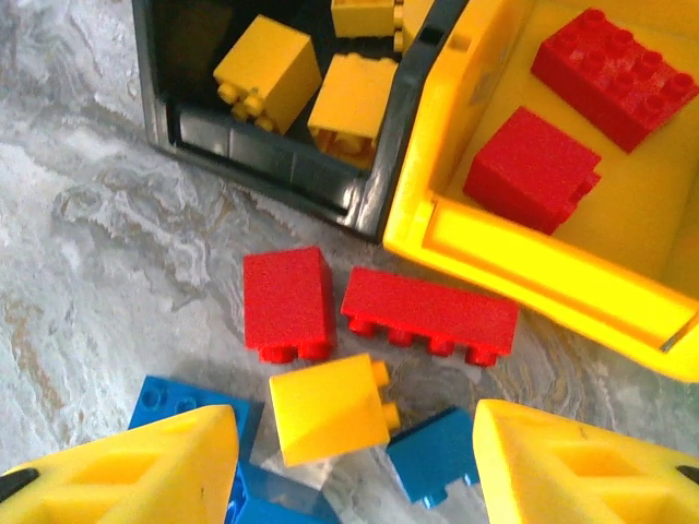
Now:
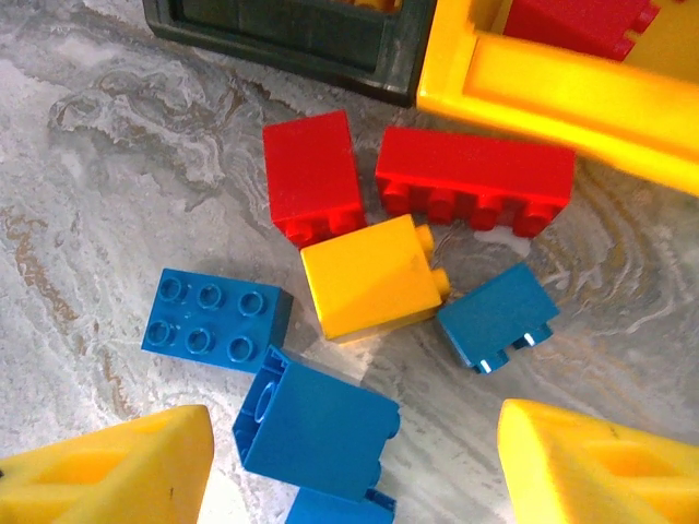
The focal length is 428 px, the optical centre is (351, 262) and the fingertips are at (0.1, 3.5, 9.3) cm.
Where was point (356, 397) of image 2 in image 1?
out of view
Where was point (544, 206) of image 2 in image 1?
[488, 355]
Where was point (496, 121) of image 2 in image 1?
[451, 271]
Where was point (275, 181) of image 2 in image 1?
[252, 310]
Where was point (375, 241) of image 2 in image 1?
[335, 378]
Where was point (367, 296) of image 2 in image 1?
[325, 429]
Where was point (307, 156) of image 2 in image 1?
[281, 289]
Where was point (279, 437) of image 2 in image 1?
out of view
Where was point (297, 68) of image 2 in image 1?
[280, 197]
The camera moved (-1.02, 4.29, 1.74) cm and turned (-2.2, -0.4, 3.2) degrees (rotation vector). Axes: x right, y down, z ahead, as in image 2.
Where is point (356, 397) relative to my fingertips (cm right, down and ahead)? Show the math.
Same point in image 1: out of view, so can't triangulate
Depth ≈ 12.4 cm
Right of the camera = (x - centre x) × depth / focal length = (356 - 351) × 12.4 / 428 = 0.1 cm
Down from the camera = (y - centre y) × depth / focal length = (397 - 262) × 12.4 / 428 = 3.9 cm
Offset = (right, down, depth) - fingertips = (0.1, 3.9, 12.4) - (0.1, 3.5, 9.3) = (0.0, 0.4, 3.1) cm
Between the fingers? no
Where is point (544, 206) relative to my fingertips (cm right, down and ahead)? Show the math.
Same point in image 1: (488, 355)
Lens distortion: small
With the camera's turn undone = (488, 355) rotated by (2.2, 0.4, -3.2) degrees = (495, 330)
Shift in y = 330 - 206 = 124 px
Pixels from centre = 330 - 262 = 68 px
Depth = (focal length × move down - pixels from centre × move ahead) / shift = (428 × 4.29 - 68 × 1.74) / 124 = (1836.12 - 118.32) / 124 = 1717.8 / 124 = 13.9 cm
Right of the camera = (x - centre x) × depth / focal length = (544 - 351) × 13.9 / 428 = 6.3 cm
Down from the camera = (y - centre y) × depth / focal length = (206 - 262) × 13.9 / 428 = -1.8 cm
Offset = (right, down, depth) - fingertips = (6.3, -1.8, 13.9) - (0.1, 3.5, 9.3) = (6.2, -5.3, 4.6) cm
Between the fingers? no
